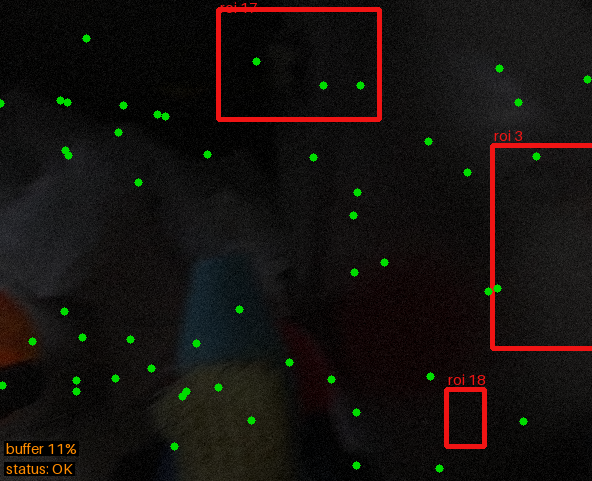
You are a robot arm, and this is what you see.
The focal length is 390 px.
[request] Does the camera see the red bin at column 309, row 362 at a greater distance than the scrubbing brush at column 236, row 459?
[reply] Yes.
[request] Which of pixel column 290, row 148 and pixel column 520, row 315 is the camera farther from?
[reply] Pixel column 290, row 148.
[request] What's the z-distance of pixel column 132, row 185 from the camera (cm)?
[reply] 32.3 centimetres.
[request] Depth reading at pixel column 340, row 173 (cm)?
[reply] 25.6 centimetres.
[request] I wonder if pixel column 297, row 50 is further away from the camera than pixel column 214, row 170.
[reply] No.
